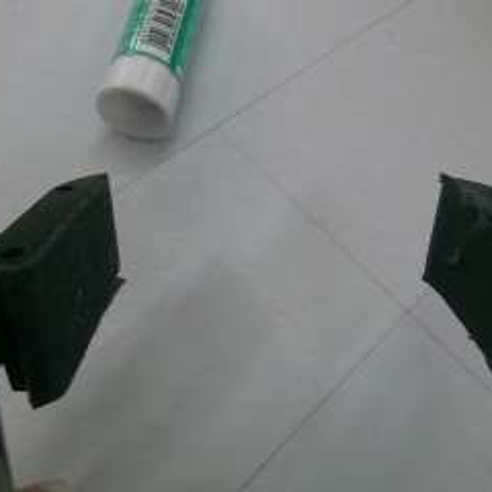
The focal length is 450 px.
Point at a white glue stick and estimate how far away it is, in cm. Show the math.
Pixel: (140, 95)
Edge pixels: (115, 55), (182, 72)
Size in pixels = √((182 − 115)² + (72 − 55)²) = 69 px
True size ≈ 2.2 cm
Depth = focal length × true size / size in pixels = 450 × 2.2 / 69 = 14.3 cm
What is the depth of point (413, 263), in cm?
14.7
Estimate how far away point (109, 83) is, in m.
0.138
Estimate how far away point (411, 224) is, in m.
0.153
